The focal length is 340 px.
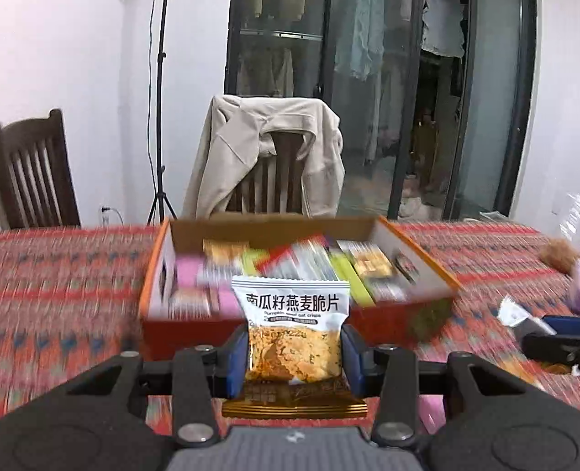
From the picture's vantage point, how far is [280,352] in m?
0.132

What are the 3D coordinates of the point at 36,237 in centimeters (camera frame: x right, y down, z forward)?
(-47.7, -0.2, 51.3)

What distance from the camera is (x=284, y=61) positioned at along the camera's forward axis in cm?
181.3

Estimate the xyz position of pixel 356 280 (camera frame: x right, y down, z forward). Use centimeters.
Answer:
(8.2, 5.5, 41.6)

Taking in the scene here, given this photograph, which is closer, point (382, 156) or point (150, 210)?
point (150, 210)

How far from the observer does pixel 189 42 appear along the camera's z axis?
59.35 inches

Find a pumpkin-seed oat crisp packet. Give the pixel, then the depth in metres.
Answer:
(293,329), 0.139 metres

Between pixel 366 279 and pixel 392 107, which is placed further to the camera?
pixel 392 107

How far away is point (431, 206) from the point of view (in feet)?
8.748

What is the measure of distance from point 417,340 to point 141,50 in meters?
1.798

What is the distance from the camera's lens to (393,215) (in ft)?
7.375

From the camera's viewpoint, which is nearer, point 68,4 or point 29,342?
point 29,342

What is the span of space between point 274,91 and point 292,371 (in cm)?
197.1

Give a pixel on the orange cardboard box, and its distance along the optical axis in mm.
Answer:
[154, 274], 322 mm

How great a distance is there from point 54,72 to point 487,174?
107.23 inches

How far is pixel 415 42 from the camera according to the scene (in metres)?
1.790

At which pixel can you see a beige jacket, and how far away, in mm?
(263,151), 1202 mm

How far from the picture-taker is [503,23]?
181.8cm

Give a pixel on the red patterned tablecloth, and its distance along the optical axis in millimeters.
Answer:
(39, 292), 366 millimeters

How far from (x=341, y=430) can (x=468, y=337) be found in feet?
1.202

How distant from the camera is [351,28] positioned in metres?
1.797
